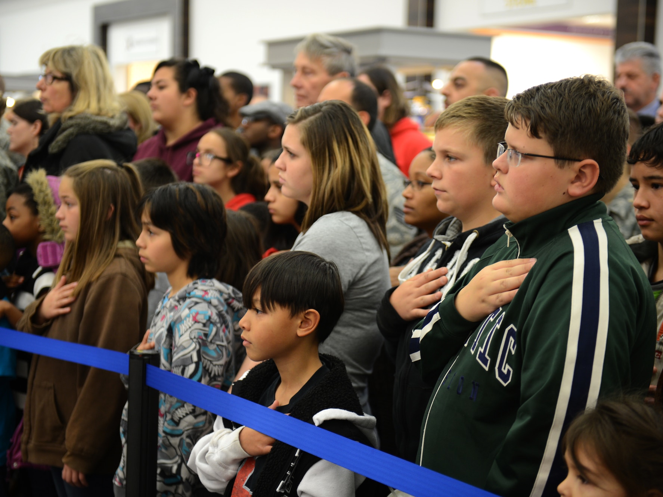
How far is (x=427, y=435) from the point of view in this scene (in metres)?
1.61

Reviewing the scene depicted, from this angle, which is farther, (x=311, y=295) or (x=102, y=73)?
(x=102, y=73)

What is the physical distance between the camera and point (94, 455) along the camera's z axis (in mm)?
2489

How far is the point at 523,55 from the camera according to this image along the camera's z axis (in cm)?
1052

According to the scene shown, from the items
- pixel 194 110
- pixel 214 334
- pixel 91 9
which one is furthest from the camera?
pixel 91 9

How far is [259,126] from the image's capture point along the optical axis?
5202 millimetres

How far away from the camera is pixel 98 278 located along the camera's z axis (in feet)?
8.81

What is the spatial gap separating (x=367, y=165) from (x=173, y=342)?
3.10 feet

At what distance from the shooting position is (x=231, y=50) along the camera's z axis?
1364 cm

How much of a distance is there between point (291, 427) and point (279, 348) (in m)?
0.25

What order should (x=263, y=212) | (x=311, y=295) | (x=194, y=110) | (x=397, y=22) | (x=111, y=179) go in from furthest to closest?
(x=397, y=22)
(x=194, y=110)
(x=263, y=212)
(x=111, y=179)
(x=311, y=295)

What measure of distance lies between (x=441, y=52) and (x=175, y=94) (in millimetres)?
3648

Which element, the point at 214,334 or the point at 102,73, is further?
the point at 102,73

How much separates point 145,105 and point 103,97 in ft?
5.42

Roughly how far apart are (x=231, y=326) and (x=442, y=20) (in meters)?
9.07

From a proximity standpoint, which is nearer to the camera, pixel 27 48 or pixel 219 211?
pixel 219 211

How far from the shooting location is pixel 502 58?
10.4 metres

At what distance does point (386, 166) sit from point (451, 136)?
1.54 meters

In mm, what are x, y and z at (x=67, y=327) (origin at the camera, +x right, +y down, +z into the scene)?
(-1061, 317, 2687)

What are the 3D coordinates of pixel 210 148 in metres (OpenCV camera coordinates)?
(-0.69, -0.57, 3.83)

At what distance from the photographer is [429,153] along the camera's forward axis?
2.78 metres

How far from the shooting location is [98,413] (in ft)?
8.31

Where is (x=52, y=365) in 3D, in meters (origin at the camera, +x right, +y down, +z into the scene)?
(-1.14, 0.48, 2.72)
